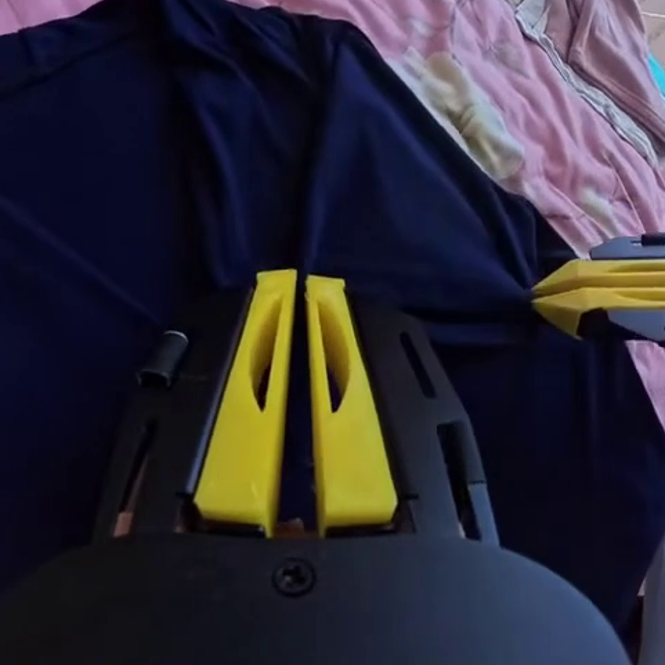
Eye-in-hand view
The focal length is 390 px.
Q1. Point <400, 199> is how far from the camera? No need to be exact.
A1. Depth: 0.19 m.

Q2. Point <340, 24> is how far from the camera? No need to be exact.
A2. Depth: 0.18 m.

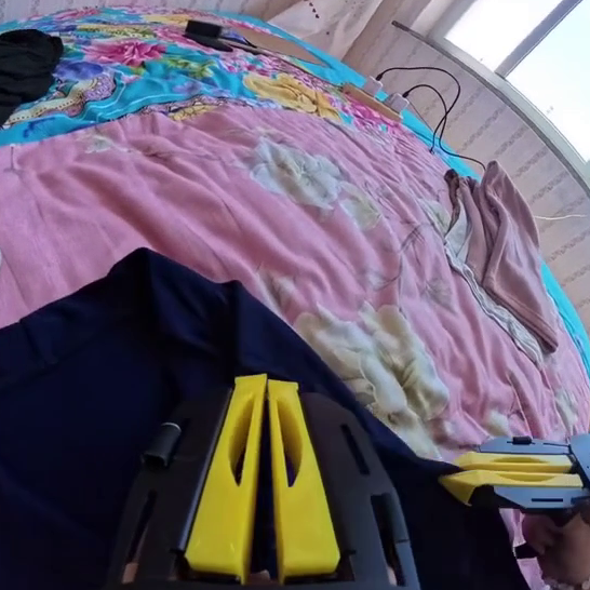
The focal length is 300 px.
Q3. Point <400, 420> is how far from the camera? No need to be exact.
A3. Depth: 0.22 m.

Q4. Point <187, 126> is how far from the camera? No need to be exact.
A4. Depth: 0.32 m.

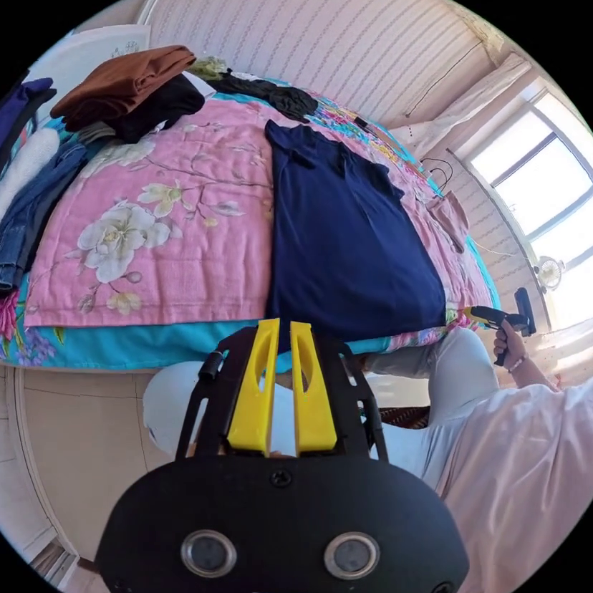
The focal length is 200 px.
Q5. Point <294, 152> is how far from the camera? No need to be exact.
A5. Depth: 0.39 m.

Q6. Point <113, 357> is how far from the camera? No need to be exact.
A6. Depth: 0.18 m.

